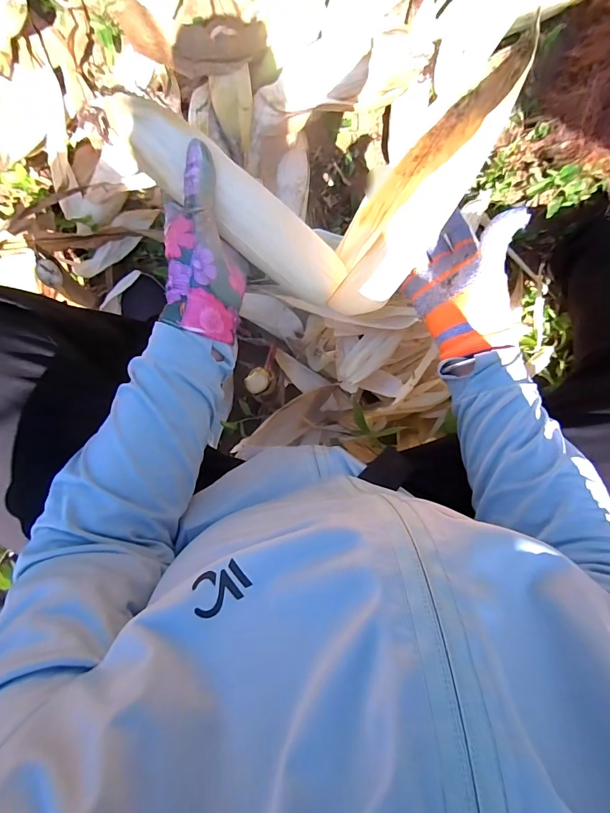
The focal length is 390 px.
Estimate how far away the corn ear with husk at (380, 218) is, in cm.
32.2
